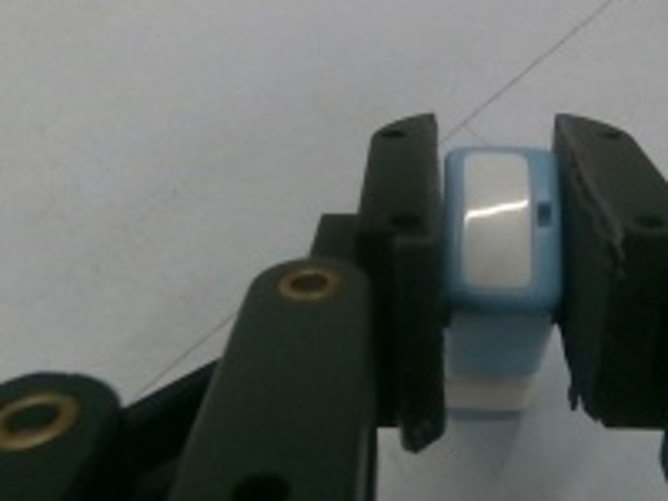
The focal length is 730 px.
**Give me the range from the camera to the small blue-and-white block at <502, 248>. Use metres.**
0.098 metres

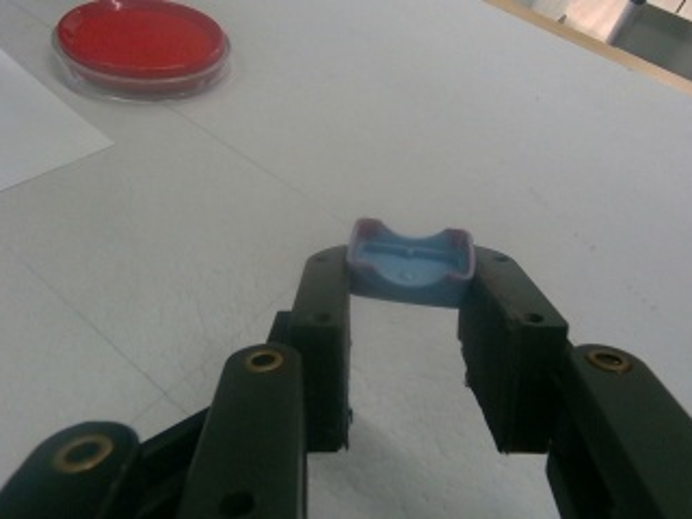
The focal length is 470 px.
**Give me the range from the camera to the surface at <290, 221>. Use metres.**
0.186 metres

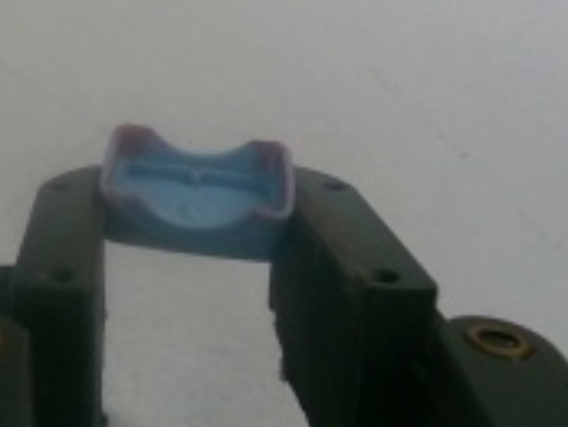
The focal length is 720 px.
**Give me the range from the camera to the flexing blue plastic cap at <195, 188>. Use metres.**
0.084 metres

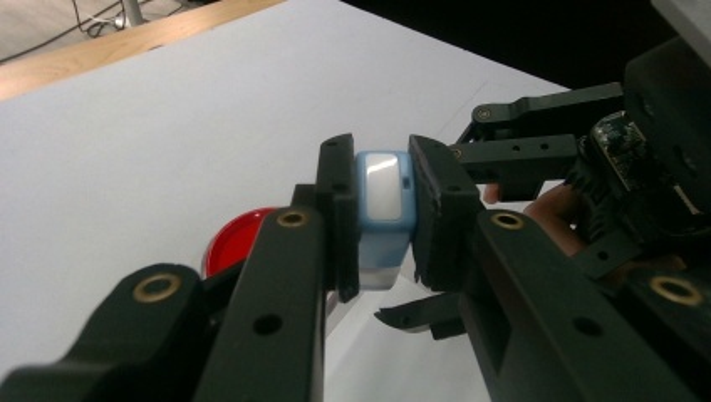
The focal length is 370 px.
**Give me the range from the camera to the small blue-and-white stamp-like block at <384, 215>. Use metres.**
0.098 metres

